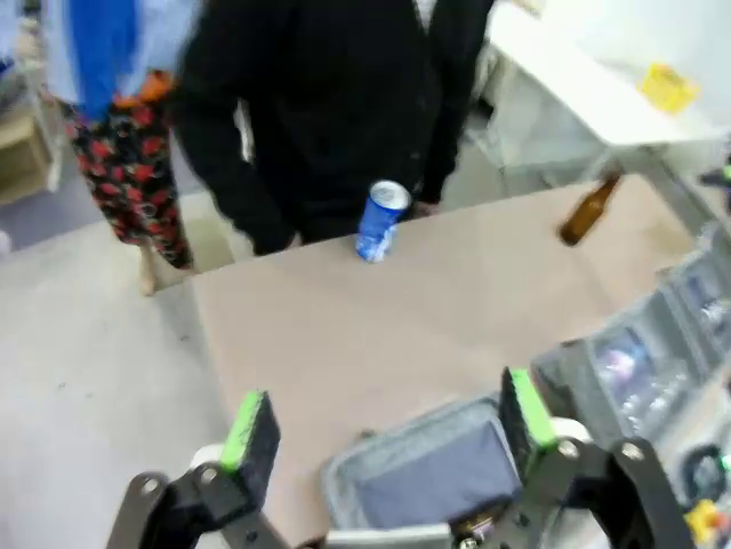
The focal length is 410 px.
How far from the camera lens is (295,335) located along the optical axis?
0.556 metres

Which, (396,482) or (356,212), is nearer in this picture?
(396,482)

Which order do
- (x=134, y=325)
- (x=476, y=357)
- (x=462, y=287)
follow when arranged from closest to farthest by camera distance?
(x=476, y=357) < (x=462, y=287) < (x=134, y=325)

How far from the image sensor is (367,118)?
56.3 cm

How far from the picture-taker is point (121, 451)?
3.648ft

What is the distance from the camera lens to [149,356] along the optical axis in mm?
1317

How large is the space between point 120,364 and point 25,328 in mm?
494

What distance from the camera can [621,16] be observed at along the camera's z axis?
1.543 metres

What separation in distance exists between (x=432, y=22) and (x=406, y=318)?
0.447 metres

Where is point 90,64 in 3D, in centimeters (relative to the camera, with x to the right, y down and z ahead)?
(-58.2, -45.6, 65.1)

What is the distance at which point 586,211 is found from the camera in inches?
27.00

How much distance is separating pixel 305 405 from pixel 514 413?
1.383 feet

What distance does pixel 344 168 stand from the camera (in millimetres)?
618

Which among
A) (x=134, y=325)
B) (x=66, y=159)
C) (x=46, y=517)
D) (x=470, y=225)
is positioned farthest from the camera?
(x=66, y=159)

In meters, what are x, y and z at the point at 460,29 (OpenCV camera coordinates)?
(0.143, -0.380, 0.536)

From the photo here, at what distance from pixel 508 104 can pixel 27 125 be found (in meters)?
2.541

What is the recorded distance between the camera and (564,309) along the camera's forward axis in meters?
0.668

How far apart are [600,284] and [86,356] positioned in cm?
159.6

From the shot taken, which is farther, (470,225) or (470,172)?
(470,172)

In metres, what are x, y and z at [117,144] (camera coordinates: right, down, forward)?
(-0.635, -0.346, 0.883)

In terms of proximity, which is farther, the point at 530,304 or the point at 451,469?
the point at 530,304

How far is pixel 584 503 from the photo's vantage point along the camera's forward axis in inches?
3.47

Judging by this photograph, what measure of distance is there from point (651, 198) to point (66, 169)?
2.510 m
